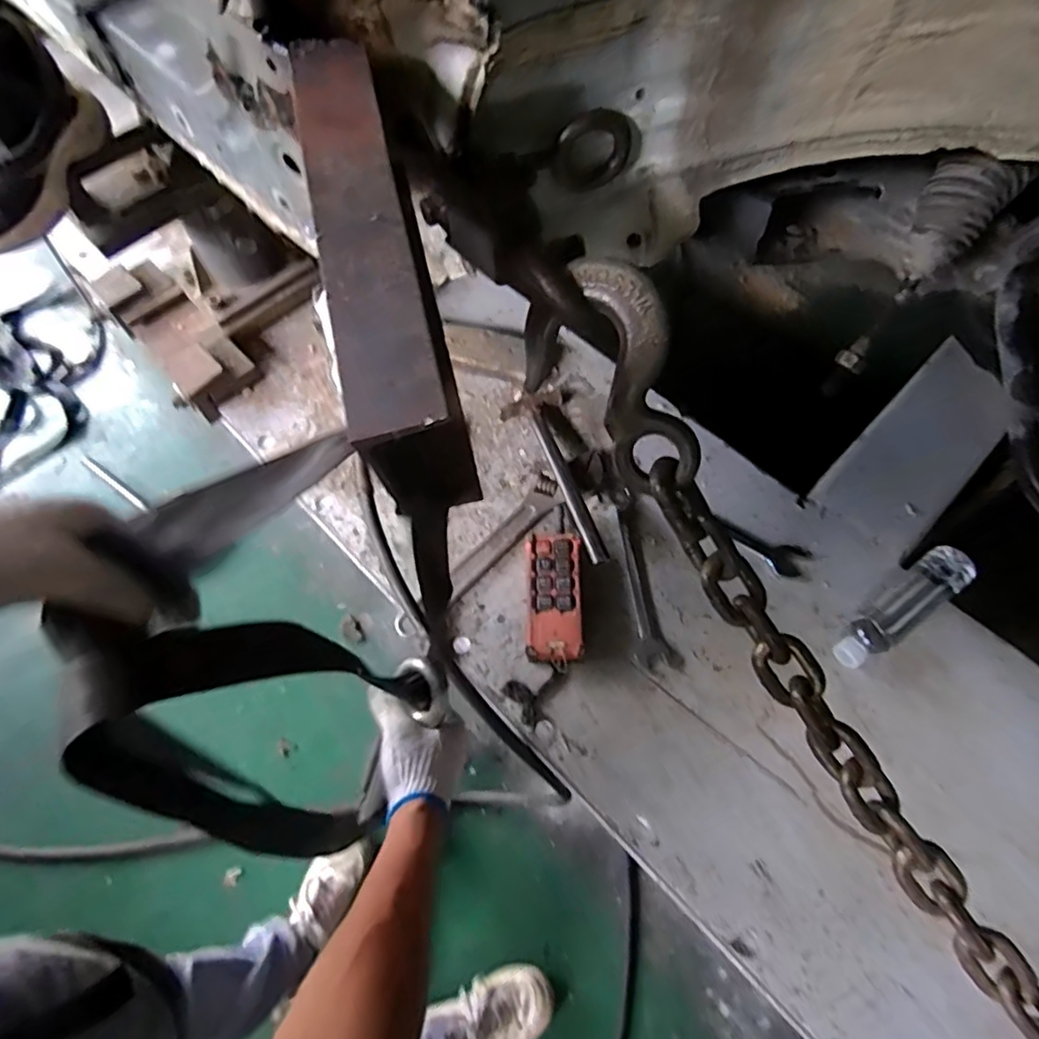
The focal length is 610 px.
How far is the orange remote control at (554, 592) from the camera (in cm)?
76.1
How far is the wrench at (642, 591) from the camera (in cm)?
79.1
